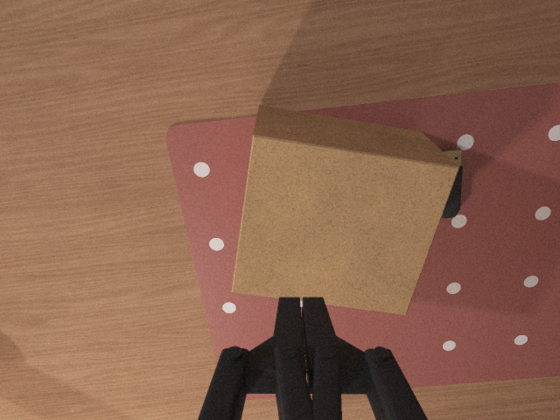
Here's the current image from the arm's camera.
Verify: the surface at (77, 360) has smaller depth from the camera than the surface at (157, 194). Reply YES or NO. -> NO.
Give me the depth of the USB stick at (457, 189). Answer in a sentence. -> Seen from the camera, the USB stick at (457, 189) lies at a depth of 11.3in.
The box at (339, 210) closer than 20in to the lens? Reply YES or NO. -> YES.
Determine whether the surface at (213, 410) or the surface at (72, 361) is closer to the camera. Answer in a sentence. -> Depth-wise, of the surface at (213, 410) and the surface at (72, 361), the nearer is the surface at (213, 410).
